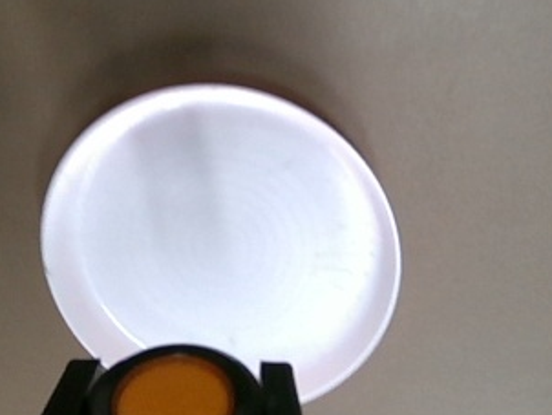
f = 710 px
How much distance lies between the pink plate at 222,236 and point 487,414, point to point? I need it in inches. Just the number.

7.0

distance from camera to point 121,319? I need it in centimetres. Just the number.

39.9

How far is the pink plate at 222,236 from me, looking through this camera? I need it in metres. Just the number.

0.378

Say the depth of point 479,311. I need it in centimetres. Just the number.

38.6

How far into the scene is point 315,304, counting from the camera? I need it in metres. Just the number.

0.388

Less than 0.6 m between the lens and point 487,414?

Yes.

